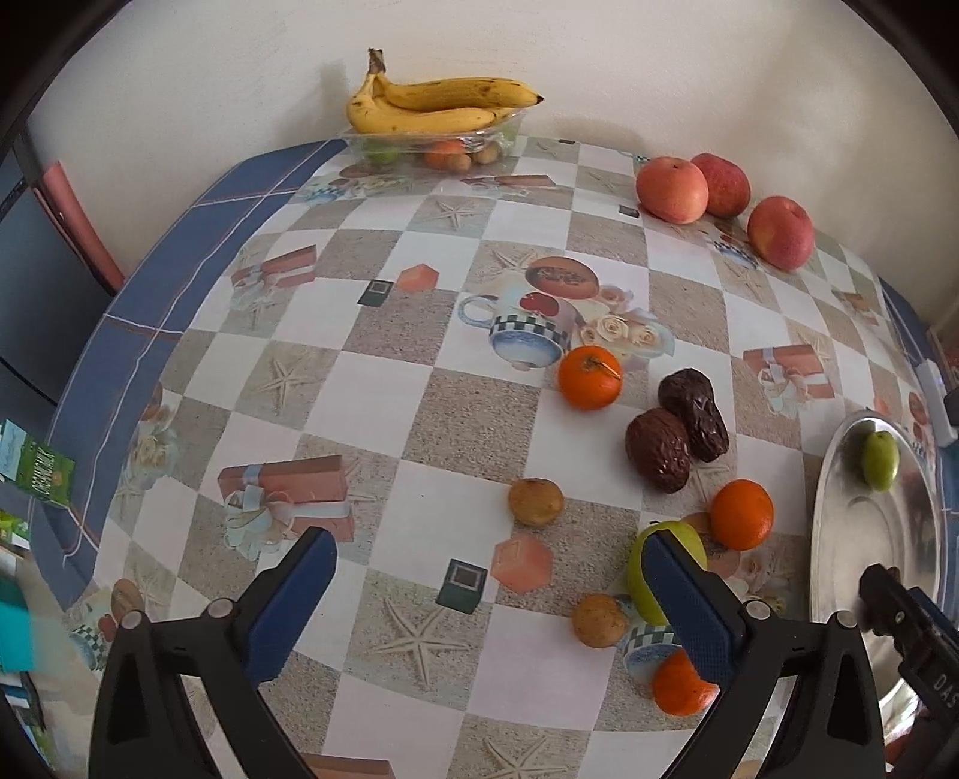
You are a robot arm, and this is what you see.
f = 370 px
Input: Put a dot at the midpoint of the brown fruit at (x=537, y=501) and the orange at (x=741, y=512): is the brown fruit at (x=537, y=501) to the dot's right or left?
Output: Left
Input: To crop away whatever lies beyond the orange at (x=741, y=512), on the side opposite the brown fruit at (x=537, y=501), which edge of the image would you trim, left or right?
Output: Right
